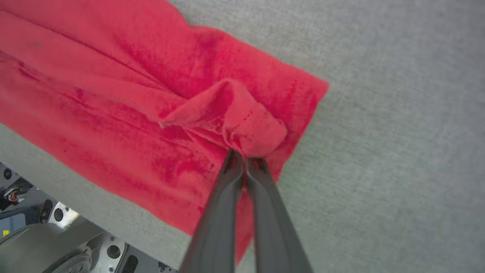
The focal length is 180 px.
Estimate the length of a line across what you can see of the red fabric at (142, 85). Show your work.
Physical size ≈ 12.9 cm
Opposite edges: (93, 182), (179, 13)
Size in the image = sqrt((179 - 93)^2 + (182 - 13)^2) = 190 px
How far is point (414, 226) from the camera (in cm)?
10.9
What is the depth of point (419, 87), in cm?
10.5
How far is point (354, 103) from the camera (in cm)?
10.8
